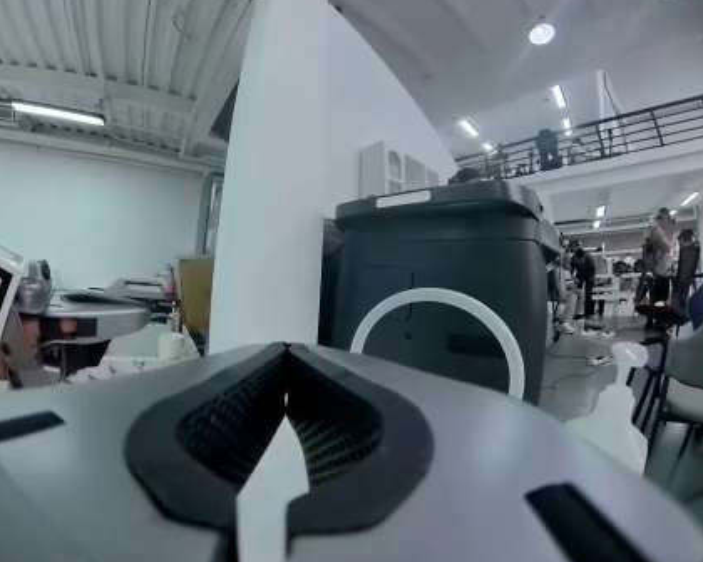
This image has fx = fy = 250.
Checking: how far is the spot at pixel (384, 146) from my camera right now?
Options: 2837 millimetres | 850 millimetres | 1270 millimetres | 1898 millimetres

1898 millimetres

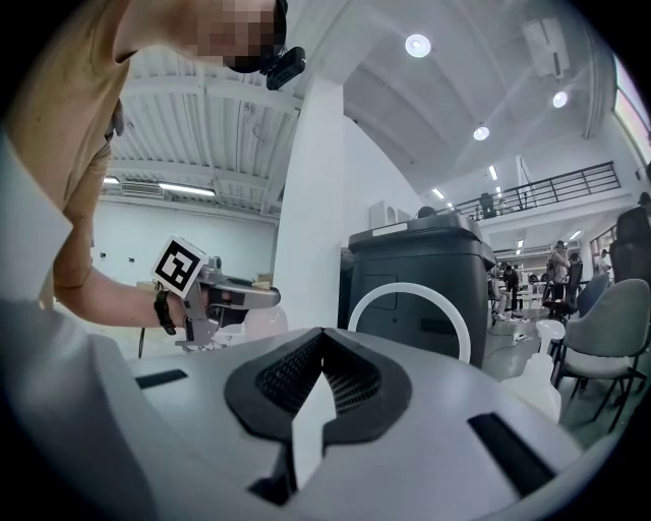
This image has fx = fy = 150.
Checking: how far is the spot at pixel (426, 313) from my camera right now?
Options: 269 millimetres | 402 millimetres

402 millimetres

